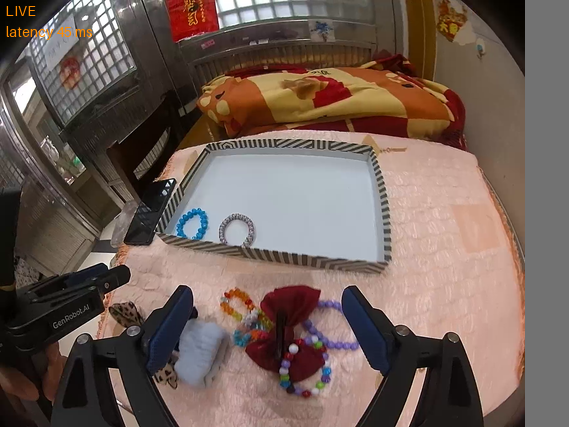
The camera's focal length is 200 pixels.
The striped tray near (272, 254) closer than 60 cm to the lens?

Yes

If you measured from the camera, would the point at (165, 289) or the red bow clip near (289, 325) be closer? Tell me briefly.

Going with the red bow clip near (289, 325).

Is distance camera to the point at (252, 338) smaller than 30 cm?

Yes

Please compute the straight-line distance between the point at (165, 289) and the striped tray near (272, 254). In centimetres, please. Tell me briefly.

About 16.6 cm apart.

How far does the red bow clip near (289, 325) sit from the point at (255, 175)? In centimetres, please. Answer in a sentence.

It comes to 25.7 cm.

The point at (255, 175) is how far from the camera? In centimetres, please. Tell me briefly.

Depth: 35.0 cm.

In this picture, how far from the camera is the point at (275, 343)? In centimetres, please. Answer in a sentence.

The point at (275, 343) sits about 18.1 cm away.

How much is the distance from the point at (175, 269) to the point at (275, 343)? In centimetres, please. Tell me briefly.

18.1 cm or so.

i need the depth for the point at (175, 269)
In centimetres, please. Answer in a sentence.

I'd estimate 27.7 cm.

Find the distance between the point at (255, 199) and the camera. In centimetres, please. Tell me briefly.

About 31.8 cm.

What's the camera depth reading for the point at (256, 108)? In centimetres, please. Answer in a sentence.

That's 34.8 cm.

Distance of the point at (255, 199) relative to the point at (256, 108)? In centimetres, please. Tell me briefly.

Somewhere around 19.7 cm.

